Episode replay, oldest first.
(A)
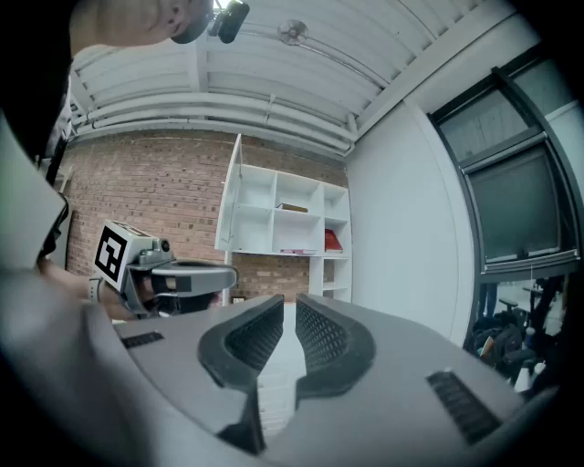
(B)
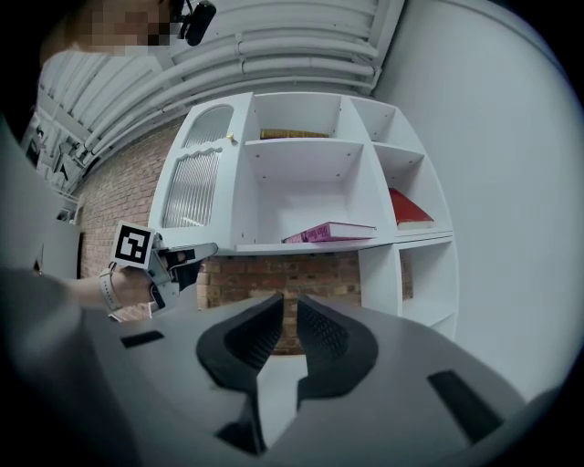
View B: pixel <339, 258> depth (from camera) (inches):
23.3
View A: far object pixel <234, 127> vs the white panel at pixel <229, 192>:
pixel <234, 127>
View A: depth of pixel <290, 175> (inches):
42.3
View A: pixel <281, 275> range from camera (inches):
47.6
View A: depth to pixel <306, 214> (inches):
42.2
